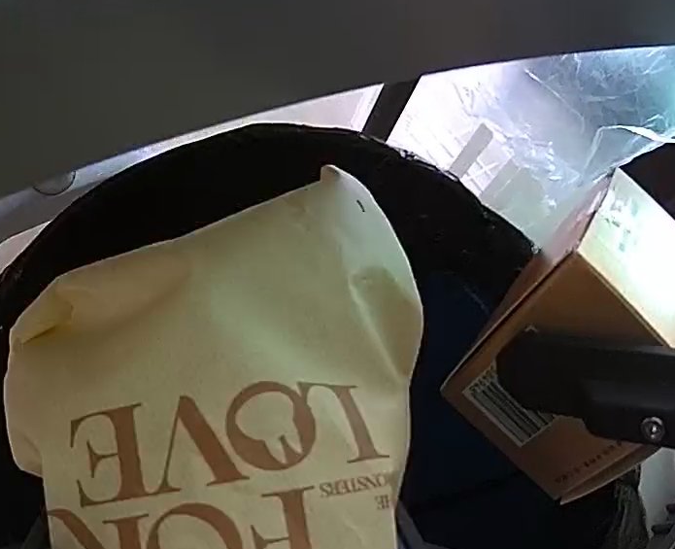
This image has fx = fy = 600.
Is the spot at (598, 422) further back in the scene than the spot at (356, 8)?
Yes
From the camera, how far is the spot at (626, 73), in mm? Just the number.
391
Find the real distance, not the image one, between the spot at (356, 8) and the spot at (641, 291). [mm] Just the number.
78
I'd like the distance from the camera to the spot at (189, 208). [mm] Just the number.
206
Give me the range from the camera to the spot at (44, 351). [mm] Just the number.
91
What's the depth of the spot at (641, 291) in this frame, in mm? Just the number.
112
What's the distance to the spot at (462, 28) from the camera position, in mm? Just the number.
100
